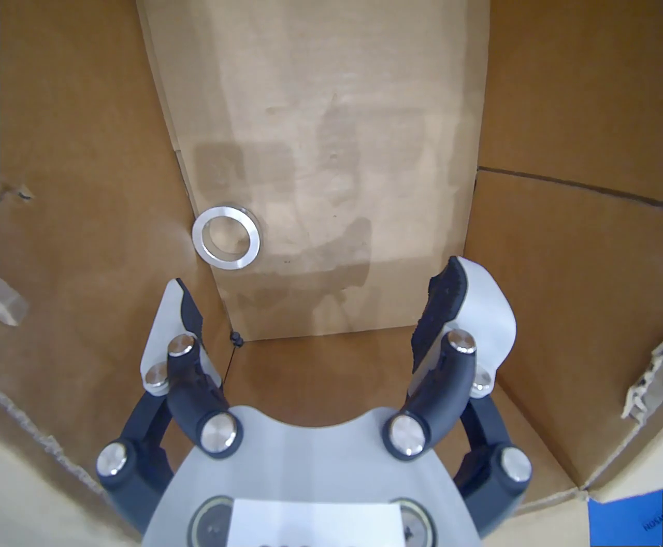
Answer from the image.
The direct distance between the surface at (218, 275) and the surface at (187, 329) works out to 5.0 in.
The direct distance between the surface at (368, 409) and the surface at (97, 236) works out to 7.7 in.
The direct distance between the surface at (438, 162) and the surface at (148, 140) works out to 7.6 in.
